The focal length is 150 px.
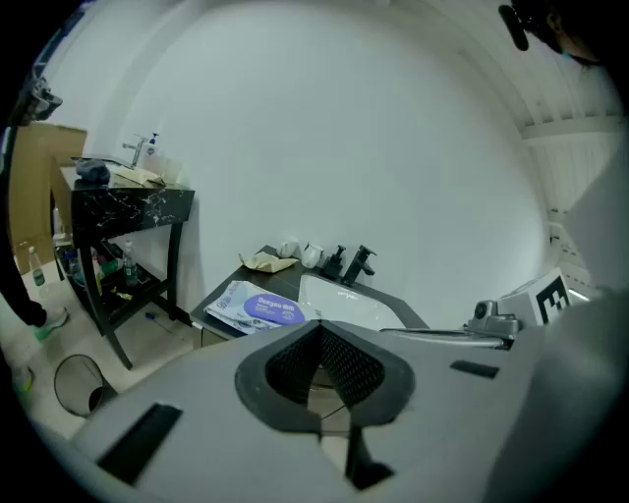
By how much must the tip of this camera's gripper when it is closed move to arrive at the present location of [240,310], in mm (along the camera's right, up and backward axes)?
(-137, -50, -116)

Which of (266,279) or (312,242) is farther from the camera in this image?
(312,242)

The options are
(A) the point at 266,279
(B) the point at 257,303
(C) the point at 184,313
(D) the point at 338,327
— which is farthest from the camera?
(C) the point at 184,313

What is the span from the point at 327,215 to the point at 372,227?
0.210 metres

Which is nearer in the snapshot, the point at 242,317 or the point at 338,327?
the point at 338,327

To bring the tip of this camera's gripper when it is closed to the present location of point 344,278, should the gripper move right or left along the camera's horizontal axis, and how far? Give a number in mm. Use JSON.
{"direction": "right", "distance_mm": 119}

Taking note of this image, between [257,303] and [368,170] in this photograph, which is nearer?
[257,303]

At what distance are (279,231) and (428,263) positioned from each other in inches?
30.92

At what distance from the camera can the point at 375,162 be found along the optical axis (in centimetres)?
56.2

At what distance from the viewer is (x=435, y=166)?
0.556 m

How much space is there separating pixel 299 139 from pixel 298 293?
0.599 meters

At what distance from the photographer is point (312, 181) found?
58.0cm

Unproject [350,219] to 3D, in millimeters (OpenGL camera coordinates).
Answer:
(147, 132, -626)

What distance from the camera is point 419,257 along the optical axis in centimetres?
68.0

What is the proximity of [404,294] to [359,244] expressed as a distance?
407 millimetres

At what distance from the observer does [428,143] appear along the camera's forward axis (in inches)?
20.72

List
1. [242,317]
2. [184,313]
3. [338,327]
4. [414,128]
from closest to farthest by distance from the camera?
[338,327]
[242,317]
[414,128]
[184,313]

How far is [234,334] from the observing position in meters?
0.201

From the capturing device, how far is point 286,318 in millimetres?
250

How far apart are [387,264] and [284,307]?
0.581 metres

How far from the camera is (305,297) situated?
45.9 centimetres

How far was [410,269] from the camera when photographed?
695mm

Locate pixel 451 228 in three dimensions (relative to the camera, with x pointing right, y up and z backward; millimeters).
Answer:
(738, 119, -641)

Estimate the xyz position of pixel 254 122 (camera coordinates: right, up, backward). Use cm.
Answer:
(-27.0, 55.5, -49.7)

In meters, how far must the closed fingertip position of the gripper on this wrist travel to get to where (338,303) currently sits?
0.484

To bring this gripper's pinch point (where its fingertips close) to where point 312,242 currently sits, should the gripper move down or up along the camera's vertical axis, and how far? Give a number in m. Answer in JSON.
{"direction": "up", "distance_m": 0.088}

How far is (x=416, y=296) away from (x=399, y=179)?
2.096 feet
